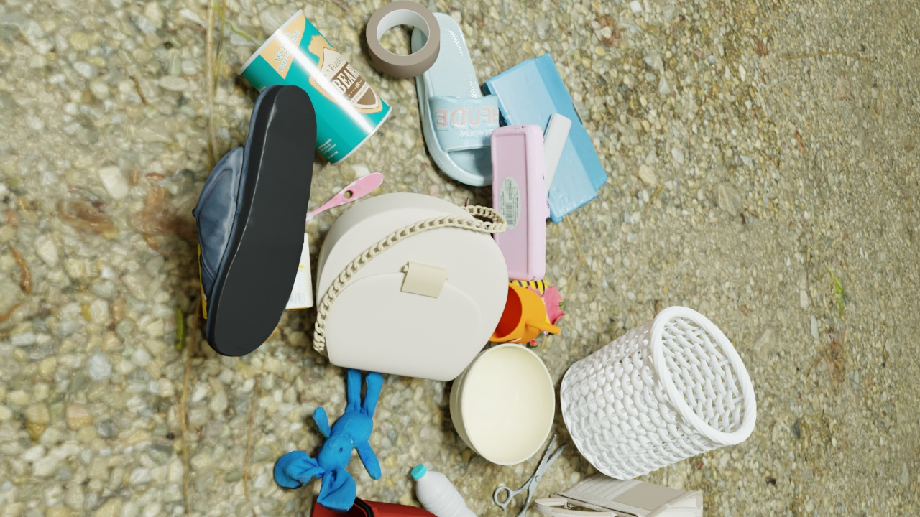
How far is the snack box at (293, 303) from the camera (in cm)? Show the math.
Opposite edges: (198, 276), (311, 265)
Actual span: about 12.1 cm
Span in pixels = sqrt((311 - 198)^2 + (276 - 265)^2) = 114 px
Focal length: about 660 px
Distance = focal length * actual span / span in pixels = 660 * 12.1 / 114 = 70.1 cm
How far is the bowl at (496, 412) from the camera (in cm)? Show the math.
Opposite edges: (502, 343), (502, 465)
Actual span: about 15.9 cm
Span in pixels = 465 - 343 = 122 px
Distance = focal length * actual span / span in pixels = 660 * 15.9 / 122 = 86.0 cm
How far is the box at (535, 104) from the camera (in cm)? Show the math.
Opposite edges: (514, 66), (585, 204)
Actual span: about 23.5 cm
Span in pixels = sqrt((585 - 514)^2 + (204 - 66)^2) = 155 px
Distance = focal length * actual span / span in pixels = 660 * 23.5 / 155 = 100.1 cm
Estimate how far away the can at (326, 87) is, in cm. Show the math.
Opposite edges: (267, 39), (367, 139)
Actual span: about 16.2 cm
Span in pixels = sqrt((367 - 267)^2 + (139 - 39)^2) = 141 px
Distance = focal length * actual span / span in pixels = 660 * 16.2 / 141 = 75.8 cm
